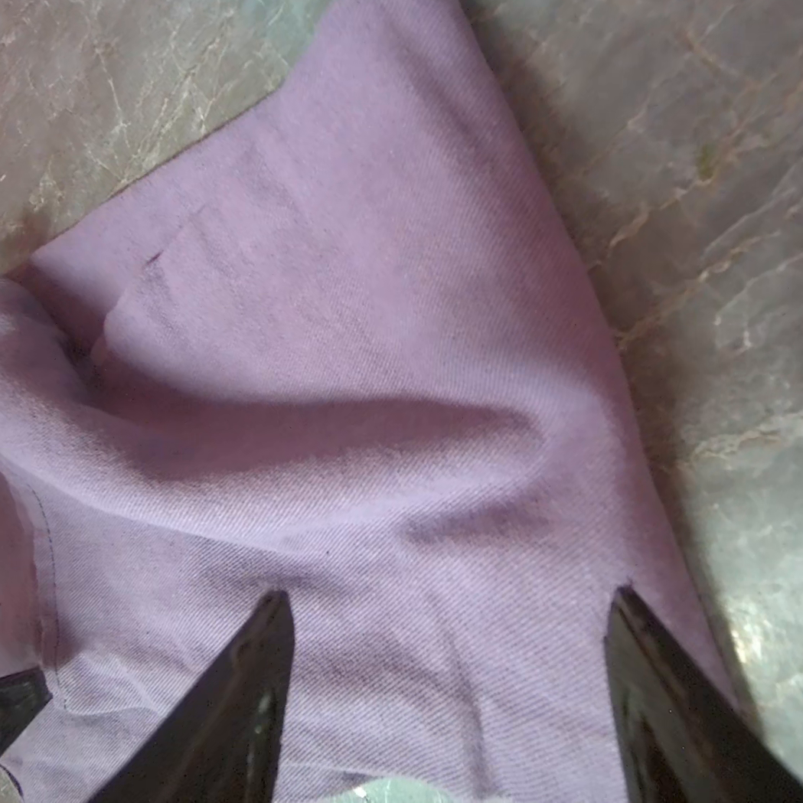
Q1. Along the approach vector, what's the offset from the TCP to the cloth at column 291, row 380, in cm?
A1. 8.4 cm.

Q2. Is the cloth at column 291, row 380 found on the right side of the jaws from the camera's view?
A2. No.

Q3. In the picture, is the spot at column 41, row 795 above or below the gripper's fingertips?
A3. Below.

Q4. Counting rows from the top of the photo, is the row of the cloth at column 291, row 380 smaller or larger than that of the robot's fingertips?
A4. Smaller.

